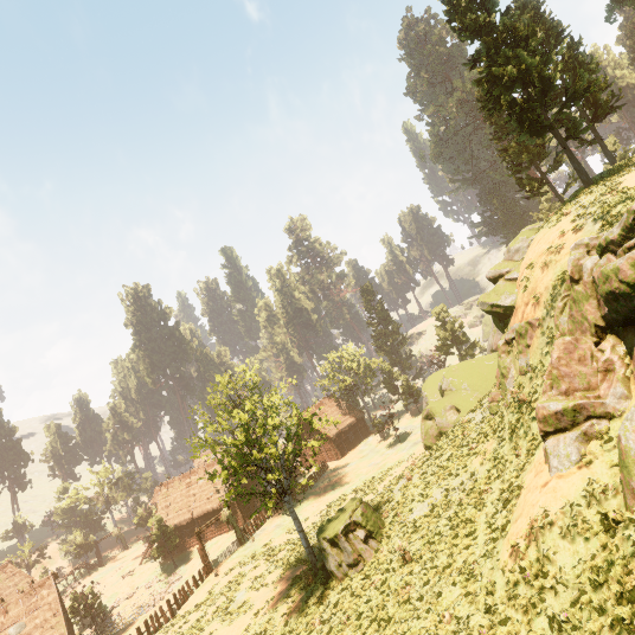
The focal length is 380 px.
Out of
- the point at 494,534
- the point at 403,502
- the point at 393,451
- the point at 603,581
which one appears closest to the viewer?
the point at 603,581

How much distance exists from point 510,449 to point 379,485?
1901 cm

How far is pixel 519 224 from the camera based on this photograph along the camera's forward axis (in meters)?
64.1

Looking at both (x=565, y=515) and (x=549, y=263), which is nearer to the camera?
(x=565, y=515)

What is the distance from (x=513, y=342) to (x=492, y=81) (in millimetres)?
14770

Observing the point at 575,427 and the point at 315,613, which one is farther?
the point at 315,613

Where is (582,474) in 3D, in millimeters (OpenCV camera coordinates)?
(7593, 4446, 10785)

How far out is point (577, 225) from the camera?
53.8 feet

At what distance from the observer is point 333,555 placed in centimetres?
1981

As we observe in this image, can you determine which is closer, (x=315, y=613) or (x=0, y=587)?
(x=315, y=613)

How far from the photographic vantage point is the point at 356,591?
58.6 feet

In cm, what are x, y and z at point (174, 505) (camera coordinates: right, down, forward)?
(-1785, 2352, 5070)

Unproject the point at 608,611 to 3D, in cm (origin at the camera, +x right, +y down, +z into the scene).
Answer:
(609, 610, 804)

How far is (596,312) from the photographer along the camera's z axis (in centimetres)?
1307

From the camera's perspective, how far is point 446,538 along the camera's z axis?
52.4 ft

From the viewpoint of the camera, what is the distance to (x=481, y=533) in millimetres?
14474

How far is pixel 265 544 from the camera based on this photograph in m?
34.3

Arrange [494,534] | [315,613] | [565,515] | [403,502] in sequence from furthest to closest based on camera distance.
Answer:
[403,502]
[315,613]
[494,534]
[565,515]

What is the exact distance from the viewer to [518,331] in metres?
18.2

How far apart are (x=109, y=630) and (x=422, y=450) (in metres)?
36.0

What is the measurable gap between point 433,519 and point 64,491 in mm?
84484

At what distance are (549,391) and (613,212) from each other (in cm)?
804

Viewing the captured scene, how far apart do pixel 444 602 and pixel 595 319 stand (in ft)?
35.5
